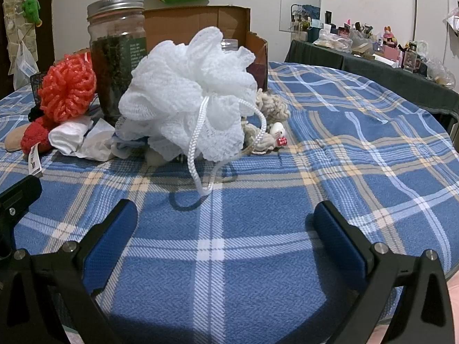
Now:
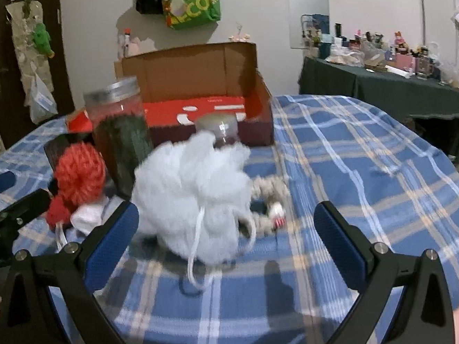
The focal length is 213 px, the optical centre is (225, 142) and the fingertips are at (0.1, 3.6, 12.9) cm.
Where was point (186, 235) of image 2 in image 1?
[187, 119]
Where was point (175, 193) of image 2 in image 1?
[181, 72]
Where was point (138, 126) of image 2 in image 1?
[137, 41]
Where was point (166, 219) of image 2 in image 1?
[168, 98]
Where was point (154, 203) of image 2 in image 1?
[156, 81]
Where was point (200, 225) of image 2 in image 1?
[203, 112]
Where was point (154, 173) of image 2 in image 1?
[159, 54]
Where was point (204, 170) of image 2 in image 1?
[211, 57]
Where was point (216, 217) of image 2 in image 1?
[221, 107]
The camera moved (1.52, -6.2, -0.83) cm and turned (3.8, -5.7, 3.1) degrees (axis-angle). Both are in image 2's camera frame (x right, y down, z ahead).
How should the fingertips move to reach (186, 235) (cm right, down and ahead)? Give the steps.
Same point in image 1: (187, 119)
Lens distortion: too large to triangulate
Estimated depth ≈ 12.3 cm
Right of the camera ≈ -2.5 cm
Down from the camera ≈ 5.9 cm
From the fingertips = (right, down, depth) − fingertips = (-2.5, 5.9, 12.3) − (0.1, 3.6, 12.9) = (-2.6, 2.3, -0.6) cm
If I closed now, would that point be between the fingertips? no
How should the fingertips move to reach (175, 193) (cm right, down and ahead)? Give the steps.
Same point in image 1: (181, 72)
Lens distortion: small
With the camera's turn undone = (181, 72) rotated by (-3.8, 5.7, -3.1) degrees = (200, 90)
Parallax in y = 90 − 193 = -103 px
Pixels from centre = 90 − 142 = -52 px
Depth = (focal length × move down − pixels from centre × move ahead) / parallax = (213 × (-6.2) − (-52) × (-0.83)) / (-103) = (-1320.6 − 43.16) / (-103) = -1363.76 / (-103) = 13.2 cm
Right of the camera ≈ -3.2 cm
Down from the camera ≈ 3.3 cm
From the fingertips = (right, down, depth) − fingertips = (-3.2, 3.3, 13.2) − (0.1, 3.6, 12.9) = (-3.3, -0.3, 0.3) cm
If I closed now, would that point be between the fingertips? maybe
